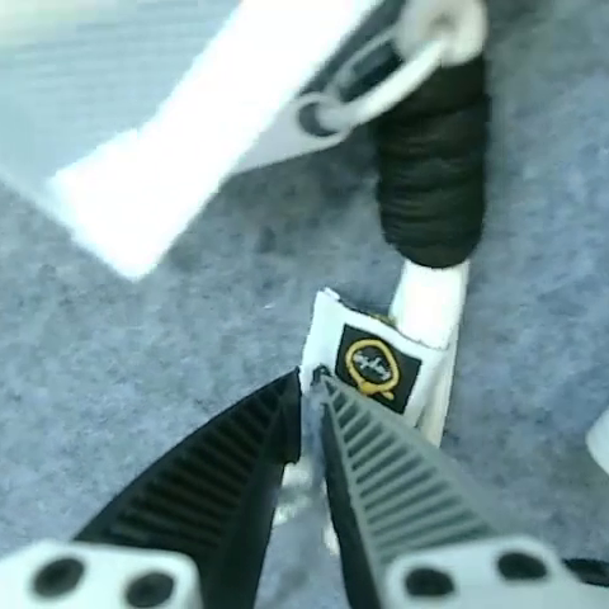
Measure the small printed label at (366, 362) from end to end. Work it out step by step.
Physical span ≈ 1.7 cm
Opposite edges: (339, 348), (411, 387)
Apparent span = √((411 − 339)² + (387 − 348)²) = 82 px
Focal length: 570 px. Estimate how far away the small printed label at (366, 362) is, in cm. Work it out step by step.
Distance from the camera = focal length × physical span / apparent span = 570 × 1.7 / 82 = 11.8 cm
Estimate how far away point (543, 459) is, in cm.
13.9
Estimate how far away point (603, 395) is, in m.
0.13
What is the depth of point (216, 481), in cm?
9.7
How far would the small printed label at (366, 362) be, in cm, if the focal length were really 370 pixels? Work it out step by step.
Distance from the camera = focal length × physical span / apparent span = 370 × 1.7 / 82 = 7.7 cm
